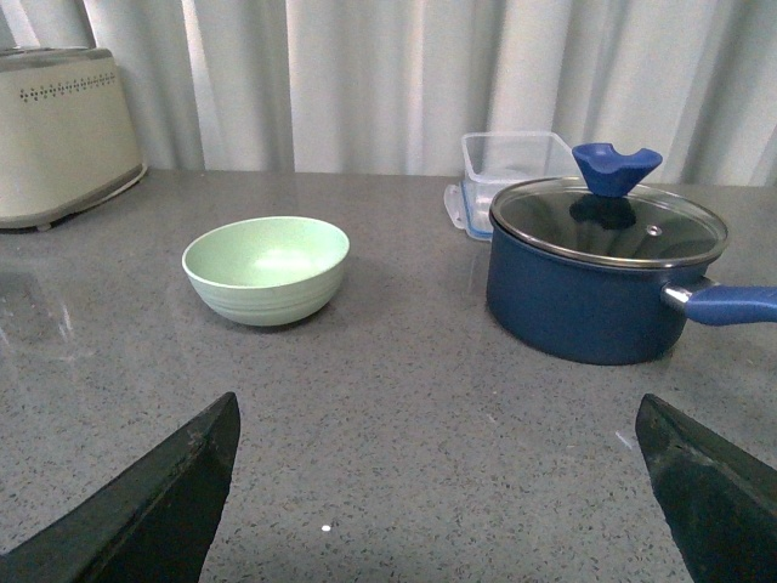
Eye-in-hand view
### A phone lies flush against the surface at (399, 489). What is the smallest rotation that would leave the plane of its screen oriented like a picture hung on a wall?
90°

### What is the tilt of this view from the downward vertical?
60°

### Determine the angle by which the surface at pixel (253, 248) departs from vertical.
20°

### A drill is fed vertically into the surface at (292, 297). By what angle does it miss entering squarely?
78°

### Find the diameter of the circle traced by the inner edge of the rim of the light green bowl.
5.0 in

